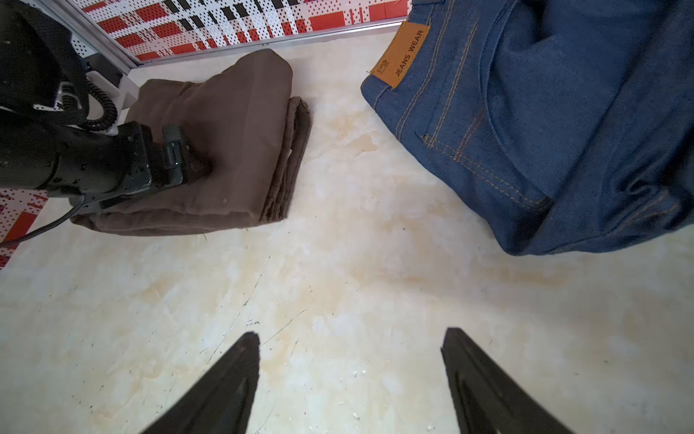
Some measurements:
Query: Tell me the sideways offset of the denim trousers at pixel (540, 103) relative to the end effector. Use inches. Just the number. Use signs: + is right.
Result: 4.8
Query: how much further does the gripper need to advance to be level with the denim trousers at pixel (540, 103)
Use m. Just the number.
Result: 0.107
